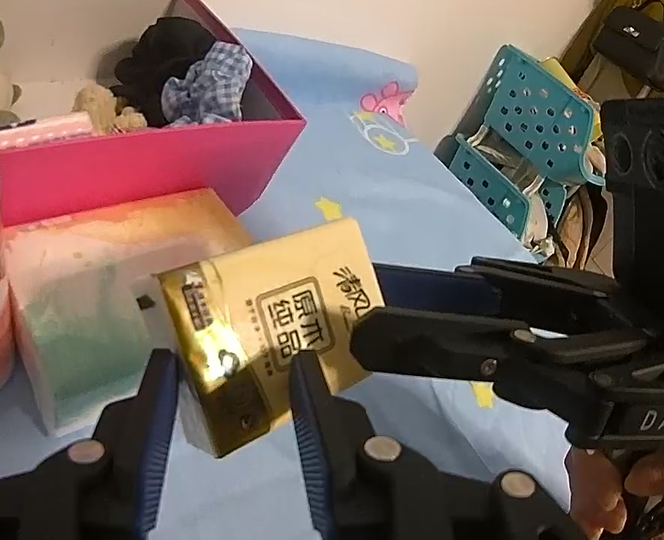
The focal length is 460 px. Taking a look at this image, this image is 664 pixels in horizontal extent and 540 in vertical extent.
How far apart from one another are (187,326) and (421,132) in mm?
779

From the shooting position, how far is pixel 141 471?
7.1 cm

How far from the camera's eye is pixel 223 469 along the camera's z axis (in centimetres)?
19.7

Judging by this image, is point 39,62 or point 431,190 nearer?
point 39,62

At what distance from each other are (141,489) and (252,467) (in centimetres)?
14.8

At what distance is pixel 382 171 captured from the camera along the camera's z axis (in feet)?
1.479

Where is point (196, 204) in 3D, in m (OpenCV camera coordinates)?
(-0.068, -0.034, 0.225)

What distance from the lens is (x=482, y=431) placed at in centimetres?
29.6

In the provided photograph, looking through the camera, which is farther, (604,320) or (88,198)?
(88,198)

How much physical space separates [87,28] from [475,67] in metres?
0.678

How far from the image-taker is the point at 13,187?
0.150m

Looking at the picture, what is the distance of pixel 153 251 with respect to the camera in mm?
188

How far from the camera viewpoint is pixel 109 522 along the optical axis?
0.201ft

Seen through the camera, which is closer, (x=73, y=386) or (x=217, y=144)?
(x=73, y=386)

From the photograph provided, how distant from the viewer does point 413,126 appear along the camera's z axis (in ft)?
2.551

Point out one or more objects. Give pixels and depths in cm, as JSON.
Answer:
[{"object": "pink box", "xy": [103, 167], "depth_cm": 17.8}, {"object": "yellow tissue pack", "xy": [275, 333], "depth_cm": 12.4}]

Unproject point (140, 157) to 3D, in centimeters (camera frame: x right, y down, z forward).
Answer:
(-8.4, -5.1, 18.9)

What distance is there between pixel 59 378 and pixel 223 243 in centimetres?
10.2
